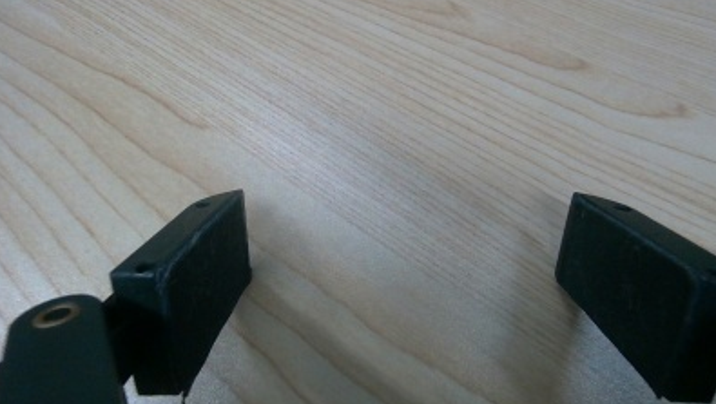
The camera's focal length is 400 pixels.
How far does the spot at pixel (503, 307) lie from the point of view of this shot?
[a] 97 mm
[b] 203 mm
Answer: a
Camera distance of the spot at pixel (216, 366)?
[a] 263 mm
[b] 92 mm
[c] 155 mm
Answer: b
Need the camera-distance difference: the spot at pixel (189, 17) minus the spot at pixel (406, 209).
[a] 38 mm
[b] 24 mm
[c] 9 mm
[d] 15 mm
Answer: a
